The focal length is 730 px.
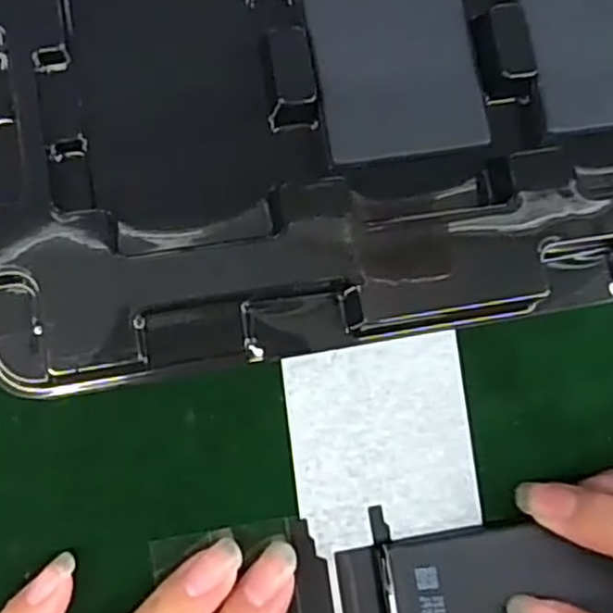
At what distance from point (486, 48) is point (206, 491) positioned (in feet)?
0.46

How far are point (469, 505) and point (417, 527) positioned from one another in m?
0.02

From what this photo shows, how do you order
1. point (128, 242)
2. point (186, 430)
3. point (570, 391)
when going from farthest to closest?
point (570, 391), point (186, 430), point (128, 242)

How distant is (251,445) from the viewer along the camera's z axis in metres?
0.20

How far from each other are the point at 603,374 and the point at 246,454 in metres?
0.11

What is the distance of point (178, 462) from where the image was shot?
19.4 centimetres

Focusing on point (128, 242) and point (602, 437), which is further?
point (602, 437)

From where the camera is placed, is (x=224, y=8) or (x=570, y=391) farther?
(x=570, y=391)

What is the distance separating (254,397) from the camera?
19.9cm

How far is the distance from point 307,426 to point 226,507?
31 mm

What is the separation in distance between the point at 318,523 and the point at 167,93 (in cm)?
12.2

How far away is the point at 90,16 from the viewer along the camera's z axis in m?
0.18

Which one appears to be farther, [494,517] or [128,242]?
[494,517]

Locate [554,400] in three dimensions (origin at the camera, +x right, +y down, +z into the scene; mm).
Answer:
(70, 27, 220)

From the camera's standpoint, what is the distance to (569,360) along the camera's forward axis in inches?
8.66

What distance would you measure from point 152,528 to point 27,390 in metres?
0.05

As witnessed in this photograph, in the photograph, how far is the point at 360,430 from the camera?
0.21 metres

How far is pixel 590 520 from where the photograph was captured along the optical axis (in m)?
0.20

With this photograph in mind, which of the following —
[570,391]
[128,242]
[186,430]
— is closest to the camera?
[128,242]

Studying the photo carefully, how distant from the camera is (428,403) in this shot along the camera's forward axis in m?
0.21

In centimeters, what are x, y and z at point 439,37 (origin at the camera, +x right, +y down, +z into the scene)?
(3.5, -7.2, 19.3)

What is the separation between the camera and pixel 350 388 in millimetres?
206

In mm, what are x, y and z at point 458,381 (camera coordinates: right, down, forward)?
(42, 21, 212)
